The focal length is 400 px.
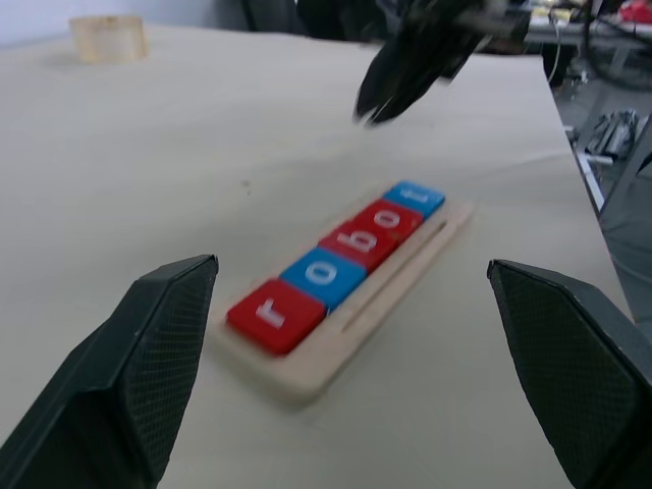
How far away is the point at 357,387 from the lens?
0.16 m

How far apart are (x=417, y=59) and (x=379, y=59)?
2.5cm

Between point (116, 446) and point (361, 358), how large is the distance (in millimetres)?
118

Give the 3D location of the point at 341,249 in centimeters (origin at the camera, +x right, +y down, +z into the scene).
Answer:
(0.8, 0.1, 21.6)

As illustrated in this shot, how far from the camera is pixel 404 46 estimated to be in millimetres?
255

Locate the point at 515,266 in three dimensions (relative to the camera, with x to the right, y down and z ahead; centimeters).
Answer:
(4.4, 0.4, 9.2)

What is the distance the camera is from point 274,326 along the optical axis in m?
0.17

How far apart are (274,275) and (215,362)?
0.06 metres

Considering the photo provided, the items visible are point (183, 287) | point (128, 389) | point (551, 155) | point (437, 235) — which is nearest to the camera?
point (128, 389)

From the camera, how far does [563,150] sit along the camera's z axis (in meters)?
0.37

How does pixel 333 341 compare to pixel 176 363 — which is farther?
pixel 333 341

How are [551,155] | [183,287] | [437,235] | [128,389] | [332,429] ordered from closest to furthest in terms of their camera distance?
[128,389], [183,287], [332,429], [437,235], [551,155]

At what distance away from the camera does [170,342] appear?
0.236 feet

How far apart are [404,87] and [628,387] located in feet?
0.79

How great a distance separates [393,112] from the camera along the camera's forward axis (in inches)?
11.11

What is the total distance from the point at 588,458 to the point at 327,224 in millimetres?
198

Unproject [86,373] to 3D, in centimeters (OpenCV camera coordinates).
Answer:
(-3.5, 1.8, 5.7)

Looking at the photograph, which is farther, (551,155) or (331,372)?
(551,155)

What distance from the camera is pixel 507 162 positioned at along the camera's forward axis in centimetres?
34.0

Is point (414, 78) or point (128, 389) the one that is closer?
point (128, 389)

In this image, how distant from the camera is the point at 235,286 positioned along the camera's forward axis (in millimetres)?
201

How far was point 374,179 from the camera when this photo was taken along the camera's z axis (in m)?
0.30

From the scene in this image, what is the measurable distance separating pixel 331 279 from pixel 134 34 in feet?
1.92
